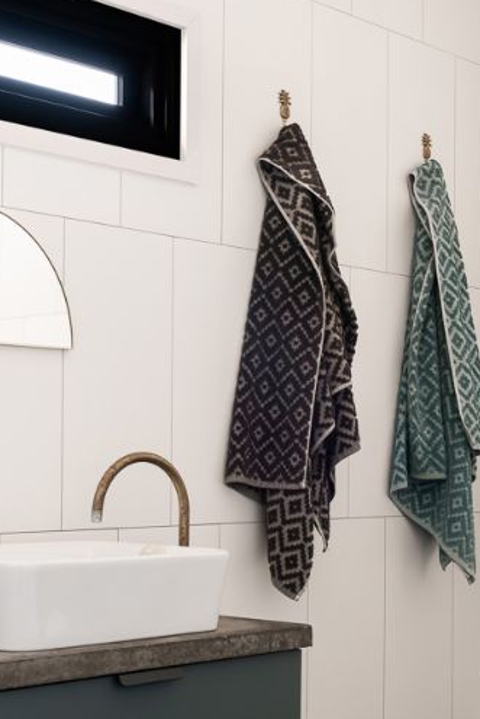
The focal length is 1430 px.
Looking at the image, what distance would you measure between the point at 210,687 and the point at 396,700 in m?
1.30

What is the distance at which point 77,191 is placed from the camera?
281 centimetres

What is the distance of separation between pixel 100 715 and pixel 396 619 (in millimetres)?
1518

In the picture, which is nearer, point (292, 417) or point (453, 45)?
point (292, 417)

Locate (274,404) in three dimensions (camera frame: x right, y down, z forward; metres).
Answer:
(0.08, 0.10, 3.09)

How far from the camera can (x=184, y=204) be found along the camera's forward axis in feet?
9.98

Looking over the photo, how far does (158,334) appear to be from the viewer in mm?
2963

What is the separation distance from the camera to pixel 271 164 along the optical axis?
3190 millimetres

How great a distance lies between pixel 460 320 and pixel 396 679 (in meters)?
0.92

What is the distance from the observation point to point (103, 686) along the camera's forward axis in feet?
7.14

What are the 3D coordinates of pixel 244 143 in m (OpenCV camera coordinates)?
(0.01, -0.48, 3.20)

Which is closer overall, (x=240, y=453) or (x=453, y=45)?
(x=240, y=453)

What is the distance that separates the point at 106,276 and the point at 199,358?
312 mm

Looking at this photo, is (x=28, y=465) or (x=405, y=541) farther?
(x=405, y=541)

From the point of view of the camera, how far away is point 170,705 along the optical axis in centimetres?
228

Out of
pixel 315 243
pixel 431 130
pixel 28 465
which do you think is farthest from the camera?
pixel 431 130

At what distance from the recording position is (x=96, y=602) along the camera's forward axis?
221 cm

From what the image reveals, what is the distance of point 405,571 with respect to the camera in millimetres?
3591

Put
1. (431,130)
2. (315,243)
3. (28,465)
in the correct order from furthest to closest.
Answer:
(431,130) → (315,243) → (28,465)

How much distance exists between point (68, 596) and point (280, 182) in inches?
52.4

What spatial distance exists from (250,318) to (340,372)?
0.77 ft

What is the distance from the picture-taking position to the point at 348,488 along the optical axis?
3.43 m

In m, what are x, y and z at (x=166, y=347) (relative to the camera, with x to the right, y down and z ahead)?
(-0.15, -0.02, 2.98)
